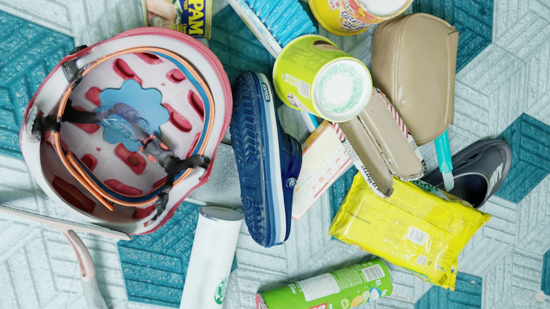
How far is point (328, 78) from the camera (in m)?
0.469
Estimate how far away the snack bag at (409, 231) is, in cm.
66.5
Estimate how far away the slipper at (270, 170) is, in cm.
56.1
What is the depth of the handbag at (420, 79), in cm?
63.8
